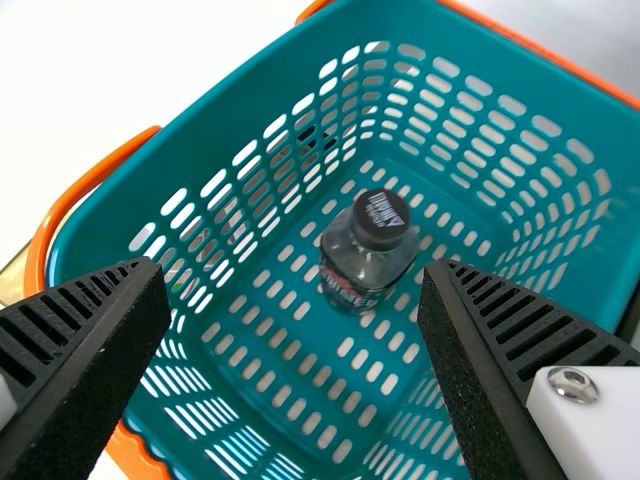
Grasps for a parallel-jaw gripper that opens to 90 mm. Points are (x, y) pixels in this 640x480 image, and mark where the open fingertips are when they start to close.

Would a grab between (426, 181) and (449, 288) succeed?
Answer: No

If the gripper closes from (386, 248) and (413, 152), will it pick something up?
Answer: No

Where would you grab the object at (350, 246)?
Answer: [[320, 218], [421, 263]]

